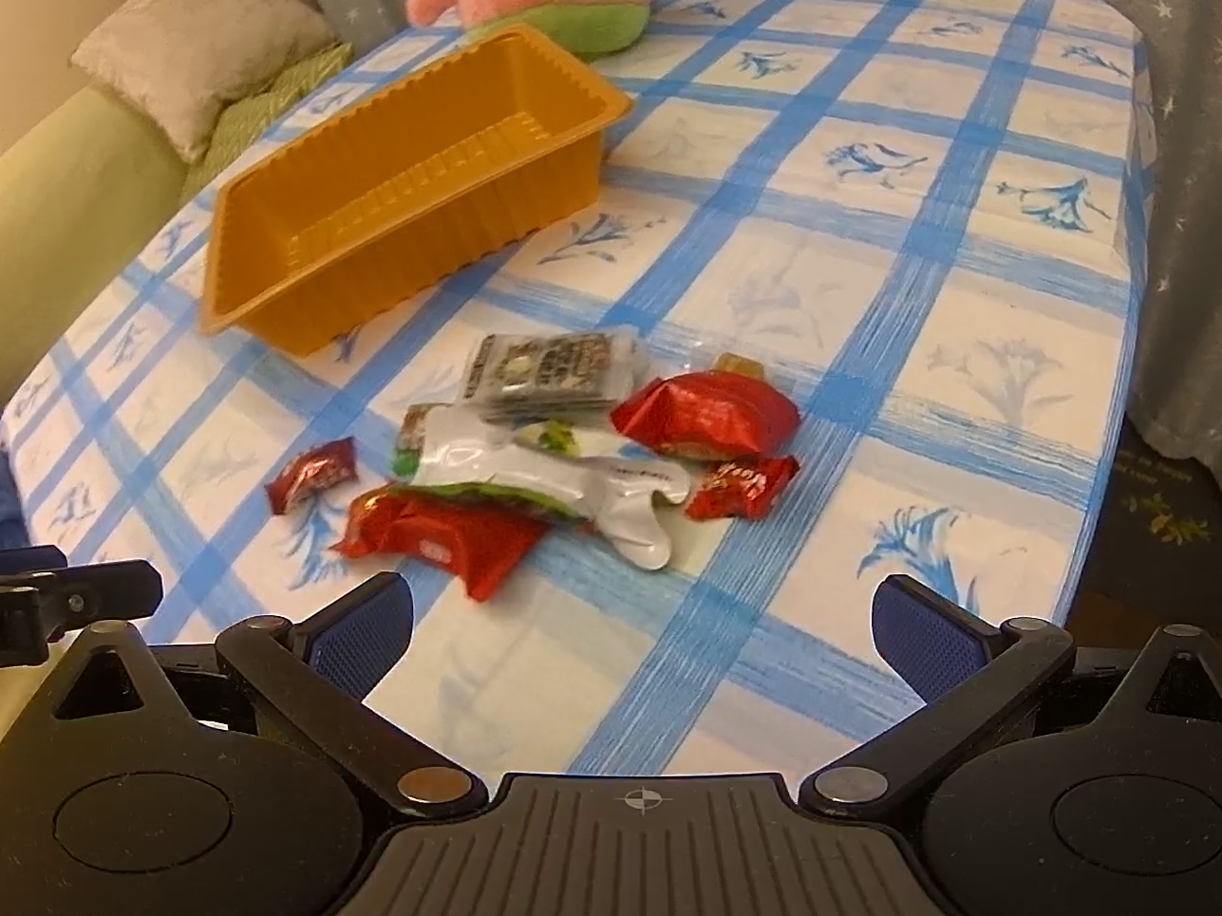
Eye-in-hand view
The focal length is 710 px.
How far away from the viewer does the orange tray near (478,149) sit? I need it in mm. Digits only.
502
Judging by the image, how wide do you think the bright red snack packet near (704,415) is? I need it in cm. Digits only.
3.3
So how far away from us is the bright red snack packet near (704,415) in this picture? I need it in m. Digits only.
0.259
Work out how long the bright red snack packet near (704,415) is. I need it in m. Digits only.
0.073
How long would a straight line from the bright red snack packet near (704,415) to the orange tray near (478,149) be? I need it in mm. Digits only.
346
